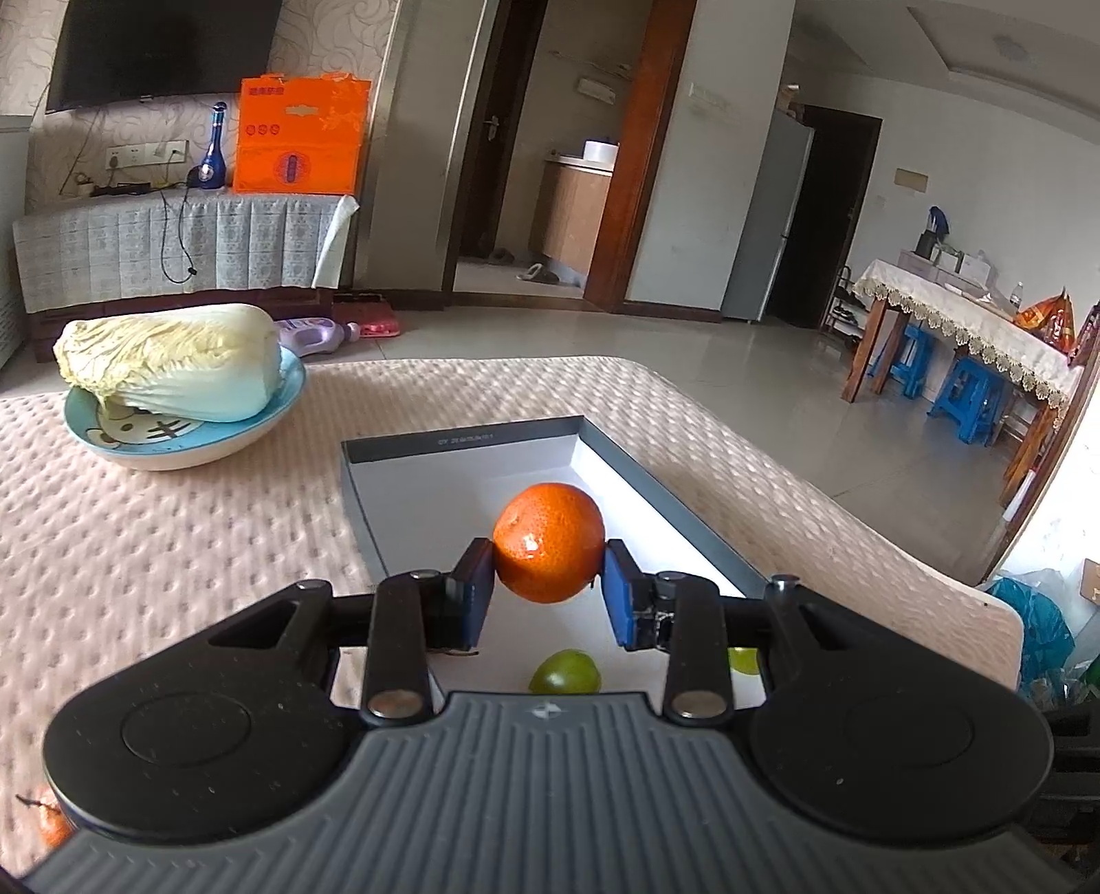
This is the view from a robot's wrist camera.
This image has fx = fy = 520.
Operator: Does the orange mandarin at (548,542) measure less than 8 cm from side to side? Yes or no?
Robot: Yes.
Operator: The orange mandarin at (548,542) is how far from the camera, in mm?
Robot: 138 mm.
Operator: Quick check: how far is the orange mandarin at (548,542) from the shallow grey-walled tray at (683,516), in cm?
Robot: 17.1 cm.
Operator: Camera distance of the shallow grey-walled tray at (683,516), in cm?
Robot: 29.0 cm.
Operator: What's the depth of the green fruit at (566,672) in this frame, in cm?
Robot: 19.5 cm.
